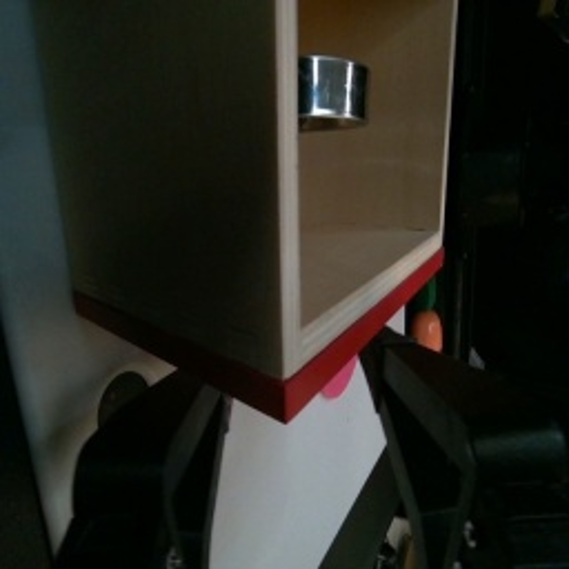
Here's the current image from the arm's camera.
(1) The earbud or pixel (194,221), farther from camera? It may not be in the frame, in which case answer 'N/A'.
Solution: N/A
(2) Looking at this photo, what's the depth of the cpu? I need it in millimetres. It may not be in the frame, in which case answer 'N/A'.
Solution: N/A
